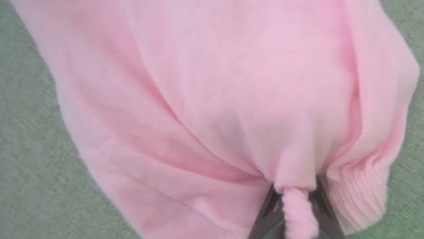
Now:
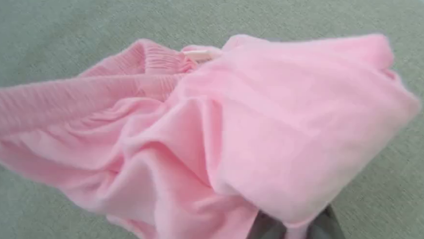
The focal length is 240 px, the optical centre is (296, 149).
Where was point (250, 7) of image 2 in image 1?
out of view
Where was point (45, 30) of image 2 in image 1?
out of view
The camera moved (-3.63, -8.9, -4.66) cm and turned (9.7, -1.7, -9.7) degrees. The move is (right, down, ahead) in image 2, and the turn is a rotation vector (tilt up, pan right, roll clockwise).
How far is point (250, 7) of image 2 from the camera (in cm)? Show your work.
In image 1: out of view, so can't triangulate
Depth ≈ 23.7 cm
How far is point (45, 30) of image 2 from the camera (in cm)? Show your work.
In image 1: out of view, so can't triangulate
Depth ≈ 22.4 cm
